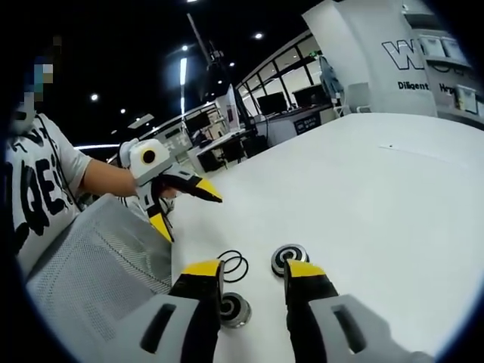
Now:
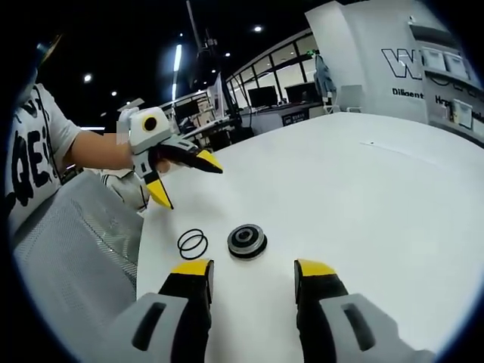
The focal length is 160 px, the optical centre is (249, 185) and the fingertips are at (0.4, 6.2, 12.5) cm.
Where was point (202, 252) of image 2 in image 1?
[243, 273]
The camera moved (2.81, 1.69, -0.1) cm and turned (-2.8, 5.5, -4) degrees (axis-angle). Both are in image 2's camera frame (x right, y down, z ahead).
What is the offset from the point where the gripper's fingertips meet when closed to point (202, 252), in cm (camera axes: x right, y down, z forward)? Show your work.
Same point in image 1: (243, 273)
Lens distortion: too large to triangulate
Estimated depth ~ 18.6 cm
Right of the camera ~ -6.1 cm
Down from the camera ~ 8.6 cm
From the fingertips = (right, down, depth) - fingertips = (-6.1, 8.6, 18.6) - (0.4, 6.2, 12.5) = (-6.5, 2.4, 6.1) cm
Between the fingers? no
